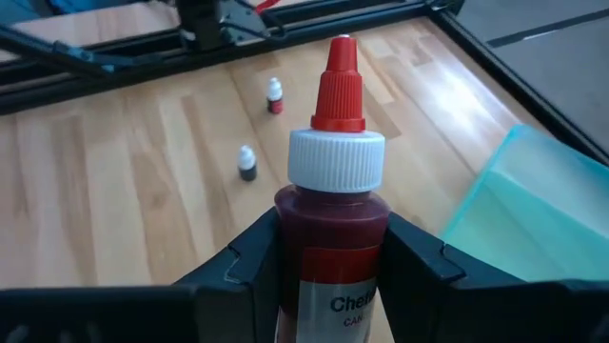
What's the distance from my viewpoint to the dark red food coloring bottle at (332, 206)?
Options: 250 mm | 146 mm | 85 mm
85 mm
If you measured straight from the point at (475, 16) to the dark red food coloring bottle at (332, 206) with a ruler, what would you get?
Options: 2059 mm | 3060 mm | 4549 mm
2059 mm
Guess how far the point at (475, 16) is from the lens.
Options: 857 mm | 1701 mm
1701 mm
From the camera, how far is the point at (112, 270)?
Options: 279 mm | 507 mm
279 mm
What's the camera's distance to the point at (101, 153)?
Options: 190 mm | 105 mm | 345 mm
345 mm
